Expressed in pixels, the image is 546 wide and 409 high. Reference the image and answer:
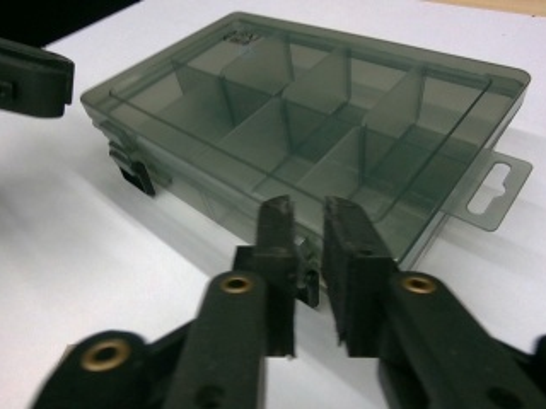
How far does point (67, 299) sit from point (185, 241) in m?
0.063

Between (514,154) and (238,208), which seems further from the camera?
(514,154)

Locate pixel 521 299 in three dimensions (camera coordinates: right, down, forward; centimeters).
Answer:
(10.1, 3.9, 14.9)

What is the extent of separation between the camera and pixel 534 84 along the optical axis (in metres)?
0.236

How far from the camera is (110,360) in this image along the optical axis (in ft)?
0.190

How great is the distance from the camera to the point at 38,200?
235mm

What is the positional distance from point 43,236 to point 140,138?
3.48 inches

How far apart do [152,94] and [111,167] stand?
55 mm

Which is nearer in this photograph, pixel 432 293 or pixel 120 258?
pixel 432 293

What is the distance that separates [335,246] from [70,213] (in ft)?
0.632

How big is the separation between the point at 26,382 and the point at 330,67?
0.220 m

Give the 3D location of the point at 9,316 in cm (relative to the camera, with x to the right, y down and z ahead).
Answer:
(-12.9, 5.5, 18.1)

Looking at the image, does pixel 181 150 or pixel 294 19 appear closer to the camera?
pixel 181 150

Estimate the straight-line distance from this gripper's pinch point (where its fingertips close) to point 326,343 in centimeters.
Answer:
6.4

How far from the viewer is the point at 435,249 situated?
0.170m

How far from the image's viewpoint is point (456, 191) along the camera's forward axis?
136 millimetres

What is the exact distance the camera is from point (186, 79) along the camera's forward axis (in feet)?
0.797

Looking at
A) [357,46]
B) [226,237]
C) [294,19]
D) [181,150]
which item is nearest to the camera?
[181,150]

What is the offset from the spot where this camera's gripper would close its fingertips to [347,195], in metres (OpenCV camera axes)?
(0.028, -0.011, 0.077)

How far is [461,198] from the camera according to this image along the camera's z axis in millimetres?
139

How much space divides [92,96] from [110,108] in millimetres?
20

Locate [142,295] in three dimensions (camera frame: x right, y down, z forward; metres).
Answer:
(-0.062, 0.044, 0.177)

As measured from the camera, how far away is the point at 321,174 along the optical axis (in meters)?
0.158

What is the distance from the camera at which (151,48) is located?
0.360 meters

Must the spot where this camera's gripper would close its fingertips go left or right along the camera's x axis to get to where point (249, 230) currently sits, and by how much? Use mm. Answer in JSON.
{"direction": "left", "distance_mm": 20}

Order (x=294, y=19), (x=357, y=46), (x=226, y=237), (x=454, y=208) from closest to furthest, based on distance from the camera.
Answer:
(x=454, y=208)
(x=226, y=237)
(x=357, y=46)
(x=294, y=19)

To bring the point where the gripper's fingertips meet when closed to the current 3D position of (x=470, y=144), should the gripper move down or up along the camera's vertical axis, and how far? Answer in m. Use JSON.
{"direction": "up", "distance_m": 0.031}
